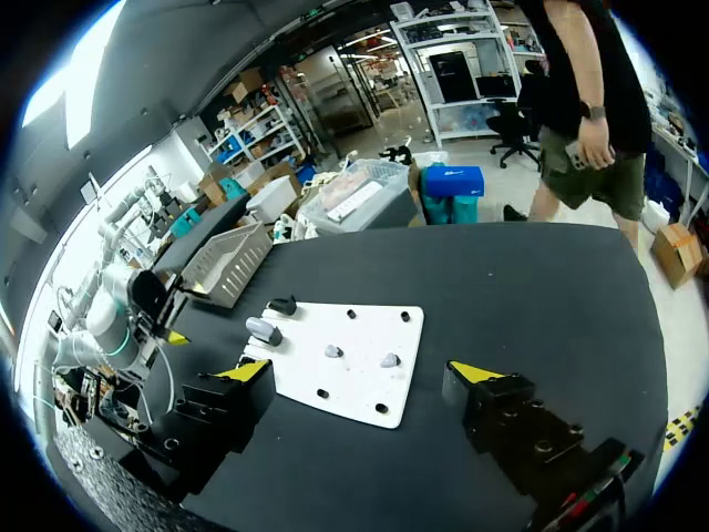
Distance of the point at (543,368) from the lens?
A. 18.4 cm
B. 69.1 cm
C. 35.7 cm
A. 18.4 cm
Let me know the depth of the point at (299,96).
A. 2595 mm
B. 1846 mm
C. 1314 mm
A. 2595 mm
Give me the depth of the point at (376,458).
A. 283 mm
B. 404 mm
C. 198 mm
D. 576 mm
C. 198 mm
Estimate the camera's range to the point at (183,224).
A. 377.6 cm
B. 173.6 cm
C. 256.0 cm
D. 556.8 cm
B. 173.6 cm
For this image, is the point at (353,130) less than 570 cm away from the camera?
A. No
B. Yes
B. Yes
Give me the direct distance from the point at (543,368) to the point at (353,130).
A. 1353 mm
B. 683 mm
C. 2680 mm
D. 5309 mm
D. 5309 mm
